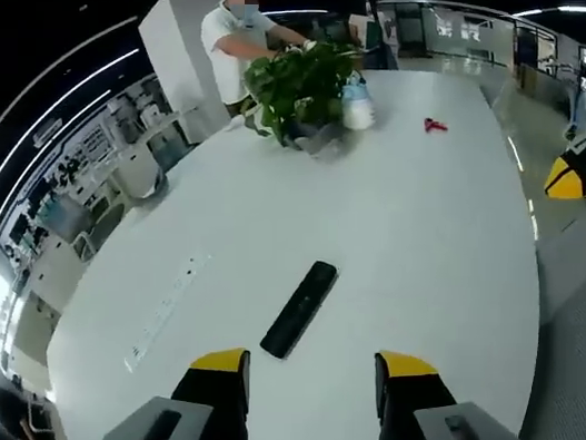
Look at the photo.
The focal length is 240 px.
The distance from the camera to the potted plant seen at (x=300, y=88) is 53.2 cm.
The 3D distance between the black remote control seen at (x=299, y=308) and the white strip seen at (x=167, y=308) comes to 26.9 cm.
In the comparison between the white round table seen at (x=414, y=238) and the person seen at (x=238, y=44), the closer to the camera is the white round table.
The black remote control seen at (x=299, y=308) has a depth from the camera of 30.2 cm.
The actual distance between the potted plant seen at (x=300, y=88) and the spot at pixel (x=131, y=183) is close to 227.1 cm.
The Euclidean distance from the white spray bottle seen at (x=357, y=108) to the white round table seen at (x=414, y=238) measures 41.9 cm.
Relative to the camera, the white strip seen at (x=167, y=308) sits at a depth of 38.2 cm.
